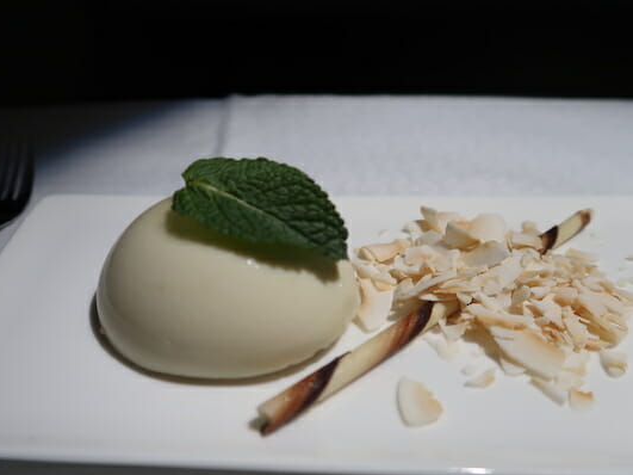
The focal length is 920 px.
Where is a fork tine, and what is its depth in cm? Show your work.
Location: (24, 174)
Opposite edges: (22, 203), (29, 143)
Span in the image = √((29 - 22)² + (203 - 143)²) = 60 px
Real span ≈ 2.3 cm
Depth = focal length × real span / span in the image = 920 × 2.3 / 60 = 35.3 cm
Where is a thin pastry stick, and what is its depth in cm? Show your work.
Location: (382, 345)
Opposite edges: (260, 426), (591, 211)
Span in the image = √((591 - 260)² + (426 - 211)²) = 395 px
Real span ≈ 10.0 cm
Depth = focal length × real span / span in the image = 920 × 10.0 / 395 = 23.3 cm
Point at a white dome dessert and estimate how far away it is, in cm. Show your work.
Location: (218, 300)
Opposite edges: (99, 285), (352, 316)
Span in the image = √((352 - 99)² + (316 - 285)²) = 255 px
Real span ≈ 6.6 cm
Depth = focal length × real span / span in the image = 920 × 6.6 / 255 = 23.8 cm
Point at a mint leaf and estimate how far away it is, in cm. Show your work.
Location: (261, 204)
Opposite edges: (184, 179), (346, 230)
Span in the image = √((346 - 184)² + (230 - 179)²) = 170 px
Real span ≈ 4.4 cm
Depth = focal length × real span / span in the image = 920 × 4.4 / 170 = 23.8 cm
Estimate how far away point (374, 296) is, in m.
0.26
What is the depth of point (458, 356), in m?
0.24
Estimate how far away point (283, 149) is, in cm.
39.4
